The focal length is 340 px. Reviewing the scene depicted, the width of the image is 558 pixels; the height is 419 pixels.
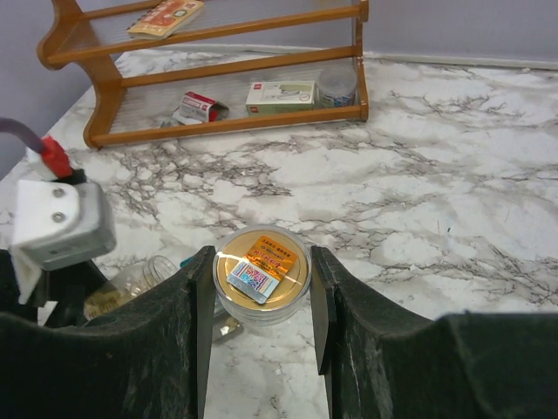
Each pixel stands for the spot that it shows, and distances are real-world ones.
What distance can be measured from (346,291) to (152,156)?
22.16 inches

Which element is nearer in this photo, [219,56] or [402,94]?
[402,94]

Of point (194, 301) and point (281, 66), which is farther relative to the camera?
point (281, 66)

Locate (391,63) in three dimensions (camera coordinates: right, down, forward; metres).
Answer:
(0.201, -0.269, 0.621)

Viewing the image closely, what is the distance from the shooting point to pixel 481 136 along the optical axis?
49.2cm

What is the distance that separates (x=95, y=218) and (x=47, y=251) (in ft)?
0.100

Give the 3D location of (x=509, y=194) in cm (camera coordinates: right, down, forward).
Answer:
(29.1, -2.2, 43.2)

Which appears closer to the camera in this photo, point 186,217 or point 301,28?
point 186,217

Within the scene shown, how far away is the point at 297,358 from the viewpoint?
369mm

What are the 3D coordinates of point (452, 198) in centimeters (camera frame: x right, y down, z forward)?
(22.3, -1.6, 44.4)

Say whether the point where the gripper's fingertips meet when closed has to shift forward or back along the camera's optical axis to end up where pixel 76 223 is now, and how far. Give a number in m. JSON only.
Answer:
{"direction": "forward", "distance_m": 0.036}

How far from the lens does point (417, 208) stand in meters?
0.444

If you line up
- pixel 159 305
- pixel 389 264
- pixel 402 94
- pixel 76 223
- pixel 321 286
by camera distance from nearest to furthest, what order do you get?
pixel 159 305
pixel 321 286
pixel 76 223
pixel 389 264
pixel 402 94

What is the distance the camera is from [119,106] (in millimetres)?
689

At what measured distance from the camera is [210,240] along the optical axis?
47.4cm

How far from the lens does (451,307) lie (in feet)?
1.214

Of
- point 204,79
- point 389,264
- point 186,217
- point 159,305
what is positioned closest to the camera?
point 159,305

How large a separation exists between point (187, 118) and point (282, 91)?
0.172 m

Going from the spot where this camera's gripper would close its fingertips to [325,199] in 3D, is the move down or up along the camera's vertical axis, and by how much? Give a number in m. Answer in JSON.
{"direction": "up", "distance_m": 0.034}

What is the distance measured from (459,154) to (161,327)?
502mm

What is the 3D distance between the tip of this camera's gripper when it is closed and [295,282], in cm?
2.3

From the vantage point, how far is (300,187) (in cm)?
49.7

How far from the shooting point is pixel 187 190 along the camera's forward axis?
0.532 metres

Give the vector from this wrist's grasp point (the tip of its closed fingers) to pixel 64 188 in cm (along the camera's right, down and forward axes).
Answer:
(-11.7, -3.1, 4.5)

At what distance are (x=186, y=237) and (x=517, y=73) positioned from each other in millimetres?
584

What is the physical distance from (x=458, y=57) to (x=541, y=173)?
0.272 meters

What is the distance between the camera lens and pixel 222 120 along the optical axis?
1.983ft
